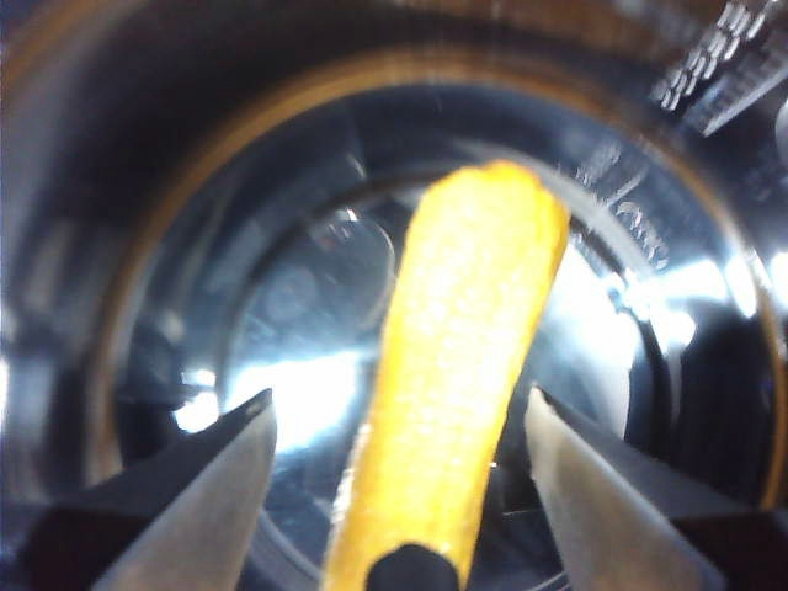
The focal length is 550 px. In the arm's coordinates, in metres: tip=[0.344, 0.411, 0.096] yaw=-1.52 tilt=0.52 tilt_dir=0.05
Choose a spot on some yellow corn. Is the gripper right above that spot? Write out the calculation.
Yellow corn: at (474, 371)
Spot straight below the gripper: (403, 401)
Gap right in the image ≈ 0.015 m
Gap up in the image ≈ 0.007 m
Image right, in the arm's axes = (cos(yaw), sin(yaw)) = (cos(-1.52), sin(-1.52)) = (0.051, -0.999)
Image up, in the arm's axes = (-sin(yaw), cos(yaw)) = (0.999, 0.051)
Move = gap right × image right + gap up × image up = 0.015 × (0.051, -0.999) + 0.007 × (0.999, 0.051) = (0.008, -0.015) m
New position = tip + move = (0.344, 0.411) + (0.008, -0.015) = (0.352, 0.396) m
Length of the move = √(0.008² + (-0.015)²) = 0.017 m
Lined up (within 0.02 m)? 0.017 < 0.02, so yes
